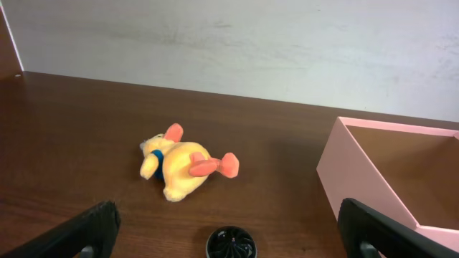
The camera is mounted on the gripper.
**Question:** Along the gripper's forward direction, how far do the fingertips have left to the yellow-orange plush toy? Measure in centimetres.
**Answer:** 17.4 cm ahead.

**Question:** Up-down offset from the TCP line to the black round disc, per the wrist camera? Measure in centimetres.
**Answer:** 13.9 cm down.

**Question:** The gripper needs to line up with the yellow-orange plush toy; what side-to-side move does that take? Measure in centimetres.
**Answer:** Something like 5.9 cm left.

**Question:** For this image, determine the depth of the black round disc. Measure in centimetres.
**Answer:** It's about 24.1 cm away.

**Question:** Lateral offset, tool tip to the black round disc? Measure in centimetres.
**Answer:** From here, 0.3 cm right.

